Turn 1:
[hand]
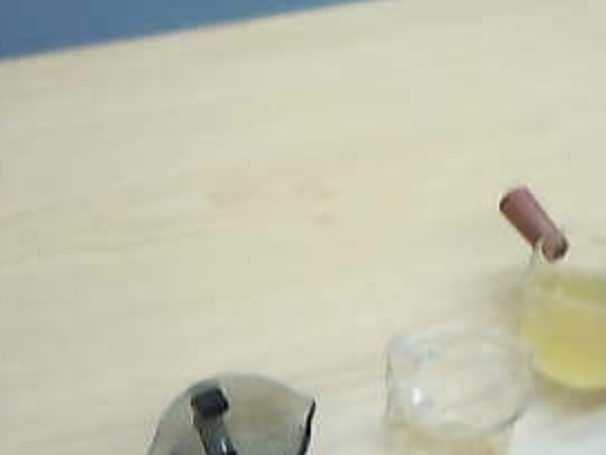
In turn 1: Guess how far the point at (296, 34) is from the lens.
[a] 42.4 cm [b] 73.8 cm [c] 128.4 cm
b
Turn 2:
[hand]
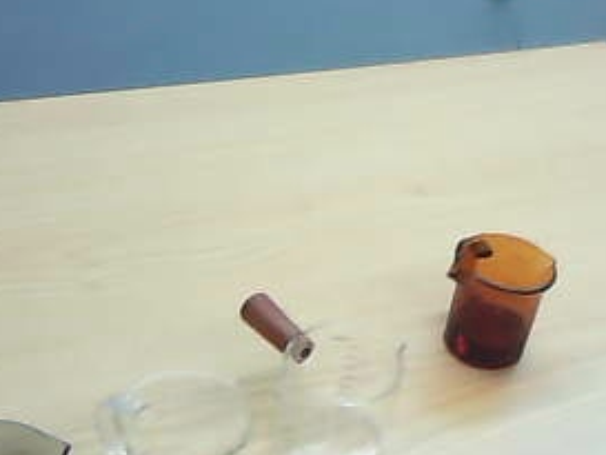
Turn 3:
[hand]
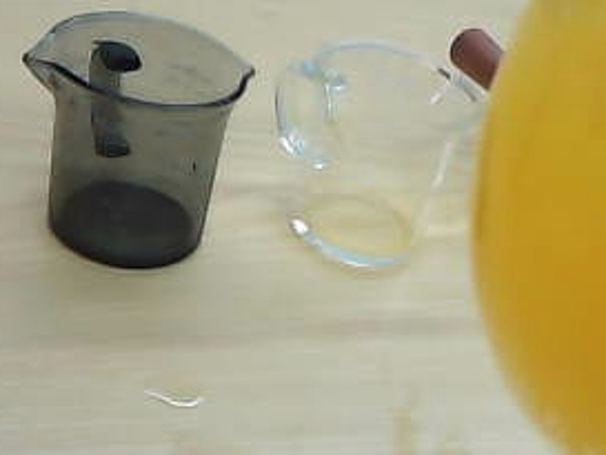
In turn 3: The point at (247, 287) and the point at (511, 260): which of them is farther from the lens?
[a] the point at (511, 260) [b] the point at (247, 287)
b
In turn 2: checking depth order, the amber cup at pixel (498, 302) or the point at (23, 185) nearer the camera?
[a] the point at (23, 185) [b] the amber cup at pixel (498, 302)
b
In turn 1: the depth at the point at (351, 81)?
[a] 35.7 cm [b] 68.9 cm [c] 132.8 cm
b
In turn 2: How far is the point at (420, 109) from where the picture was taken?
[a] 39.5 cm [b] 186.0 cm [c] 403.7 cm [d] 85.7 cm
d
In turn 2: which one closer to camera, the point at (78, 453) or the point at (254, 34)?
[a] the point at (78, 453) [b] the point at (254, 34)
a
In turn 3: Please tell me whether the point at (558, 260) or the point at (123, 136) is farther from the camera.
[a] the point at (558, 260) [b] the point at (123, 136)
b
